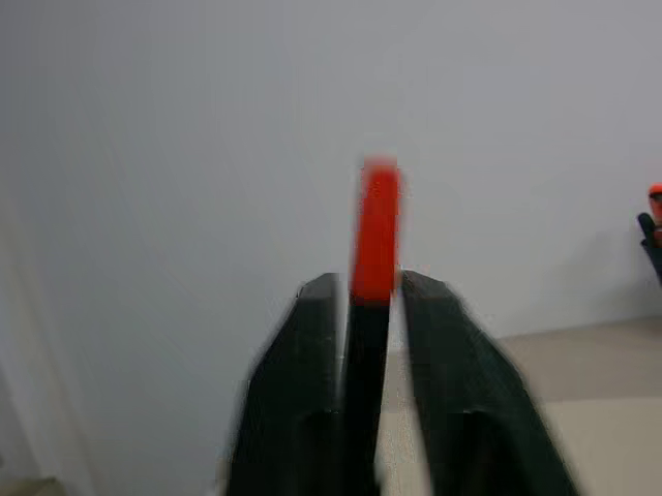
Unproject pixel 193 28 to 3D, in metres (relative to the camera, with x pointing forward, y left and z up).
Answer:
(0.776, 0.260, 0.426)

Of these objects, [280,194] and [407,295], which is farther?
[280,194]

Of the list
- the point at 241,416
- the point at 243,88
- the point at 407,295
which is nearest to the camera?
the point at 241,416

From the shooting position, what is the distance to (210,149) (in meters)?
0.809

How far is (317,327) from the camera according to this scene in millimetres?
74

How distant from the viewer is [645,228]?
1.417 ft

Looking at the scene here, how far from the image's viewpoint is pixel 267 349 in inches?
2.85

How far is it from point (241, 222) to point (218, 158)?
0.134 meters

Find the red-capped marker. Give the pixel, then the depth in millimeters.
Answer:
(377, 217), 92 millimeters

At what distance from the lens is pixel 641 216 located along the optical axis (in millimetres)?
433

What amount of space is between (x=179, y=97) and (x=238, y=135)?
0.504 ft

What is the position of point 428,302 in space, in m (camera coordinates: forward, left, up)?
(0.082, -0.020, -0.011)

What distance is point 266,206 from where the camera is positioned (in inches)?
30.87

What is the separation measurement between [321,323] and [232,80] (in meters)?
0.792

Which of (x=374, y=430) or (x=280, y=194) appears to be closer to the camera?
(x=374, y=430)

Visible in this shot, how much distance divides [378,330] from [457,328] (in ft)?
0.065

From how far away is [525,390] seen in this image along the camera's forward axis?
66 millimetres

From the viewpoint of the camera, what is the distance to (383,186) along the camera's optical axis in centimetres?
9.6
